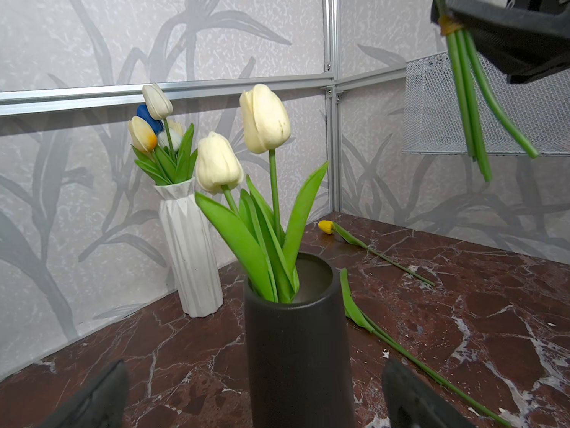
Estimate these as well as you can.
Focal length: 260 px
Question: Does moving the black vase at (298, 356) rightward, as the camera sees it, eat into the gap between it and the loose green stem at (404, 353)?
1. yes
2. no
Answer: 1. yes

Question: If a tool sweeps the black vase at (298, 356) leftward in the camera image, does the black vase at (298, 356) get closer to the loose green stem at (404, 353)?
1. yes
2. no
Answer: 2. no

